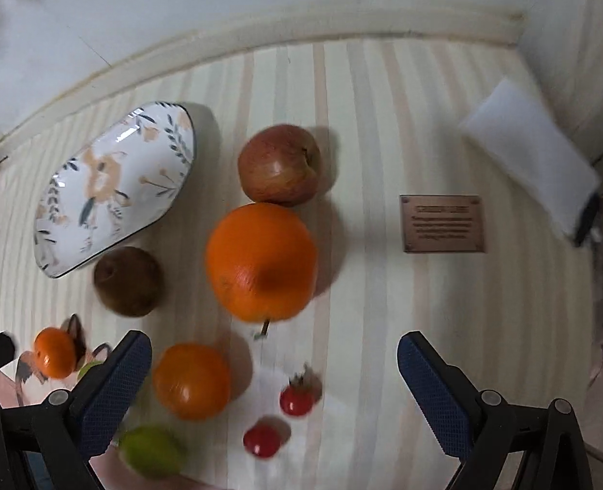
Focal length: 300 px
> Along the viewing direction, how far away is the surface at x=378, y=236 (m)? Answer in a sentence.
The distance between the lens and the surface at x=378, y=236 is 0.231 m.
> Which of the two, the surface at x=470, y=133 or the surface at x=92, y=54, is further from the camera? Answer in a sentence.
For the surface at x=470, y=133 versus the surface at x=92, y=54, the deeper object is the surface at x=92, y=54.
> Who is nearer to the camera, the surface at x=477, y=114 or the surface at x=386, y=81? Answer in a sentence.
Comparing the surface at x=477, y=114 and the surface at x=386, y=81, the smaller distance from the camera belongs to the surface at x=477, y=114.
> Depth reading at the surface at x=382, y=135 (m)? Answer in a sentence.
Along the camera's viewing axis, the surface at x=382, y=135 is 0.248 m out.
> camera to the surface at x=216, y=10 distance pls
Give it in m. Answer in a sentence.
Along the camera's viewing axis, the surface at x=216, y=10 is 0.251 m out.
